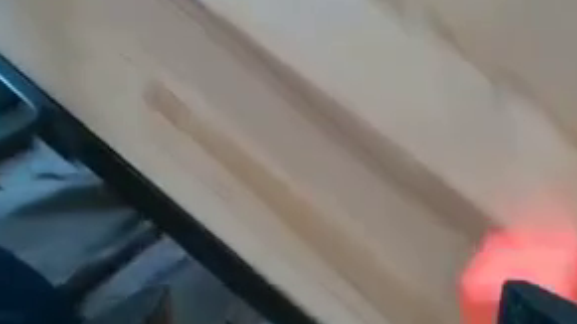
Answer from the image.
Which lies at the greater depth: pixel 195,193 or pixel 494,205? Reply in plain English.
Pixel 195,193.
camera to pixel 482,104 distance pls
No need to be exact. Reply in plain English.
19 cm.
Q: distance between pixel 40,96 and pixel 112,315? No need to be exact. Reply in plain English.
Somewhere around 24 cm.
